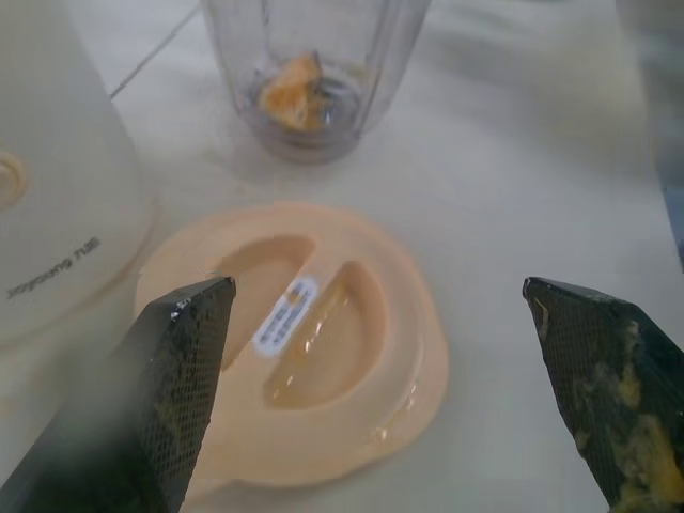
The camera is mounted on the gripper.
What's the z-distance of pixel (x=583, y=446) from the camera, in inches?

roughly 2.9 inches

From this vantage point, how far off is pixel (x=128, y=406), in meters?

roughly 0.054 meters

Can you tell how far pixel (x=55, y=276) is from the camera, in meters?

roughly 0.163 meters

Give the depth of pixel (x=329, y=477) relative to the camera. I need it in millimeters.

roughly 138 millimeters

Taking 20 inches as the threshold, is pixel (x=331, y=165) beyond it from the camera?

nope

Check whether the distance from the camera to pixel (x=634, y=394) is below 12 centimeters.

yep

